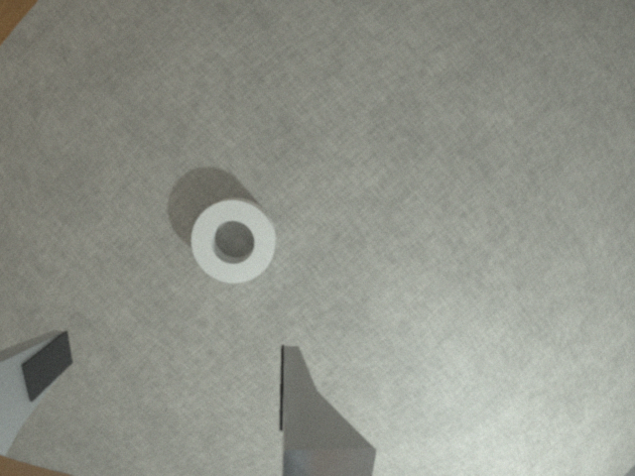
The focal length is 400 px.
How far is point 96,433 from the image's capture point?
13.08 inches

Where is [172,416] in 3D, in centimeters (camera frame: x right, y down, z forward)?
(-13.3, 16.7, 33.3)

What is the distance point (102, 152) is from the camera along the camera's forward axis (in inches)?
11.11

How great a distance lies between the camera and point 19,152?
0.274m

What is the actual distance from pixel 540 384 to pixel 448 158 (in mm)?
257

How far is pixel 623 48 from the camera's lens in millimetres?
299

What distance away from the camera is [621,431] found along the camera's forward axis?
1.310 ft

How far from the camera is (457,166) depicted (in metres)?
0.308

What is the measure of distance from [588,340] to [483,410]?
138 millimetres

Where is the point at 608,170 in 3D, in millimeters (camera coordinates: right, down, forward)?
(287, -65, 322)

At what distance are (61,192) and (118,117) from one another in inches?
3.19

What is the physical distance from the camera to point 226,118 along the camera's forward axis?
287 millimetres

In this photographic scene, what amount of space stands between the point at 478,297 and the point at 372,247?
0.109 metres

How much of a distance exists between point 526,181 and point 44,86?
41.8 centimetres

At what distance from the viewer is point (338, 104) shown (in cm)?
29.2

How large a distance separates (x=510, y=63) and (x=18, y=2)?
26.97 inches

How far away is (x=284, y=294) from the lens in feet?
1.041

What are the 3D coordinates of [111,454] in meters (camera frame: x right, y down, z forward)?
(-0.209, 0.228, 0.339)
